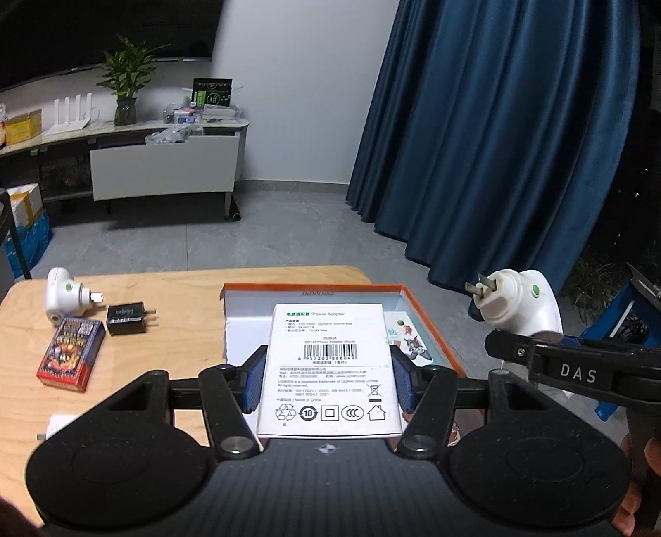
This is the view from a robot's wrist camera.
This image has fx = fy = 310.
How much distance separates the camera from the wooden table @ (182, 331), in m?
Around 0.322 m
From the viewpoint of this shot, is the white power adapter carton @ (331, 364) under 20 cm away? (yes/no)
Yes
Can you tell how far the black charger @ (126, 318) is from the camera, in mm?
Around 287 mm
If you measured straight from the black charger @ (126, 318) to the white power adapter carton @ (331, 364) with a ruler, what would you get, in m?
Around 0.273 m
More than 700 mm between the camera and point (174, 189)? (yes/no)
Yes
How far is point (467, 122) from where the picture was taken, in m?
Around 1.046 m
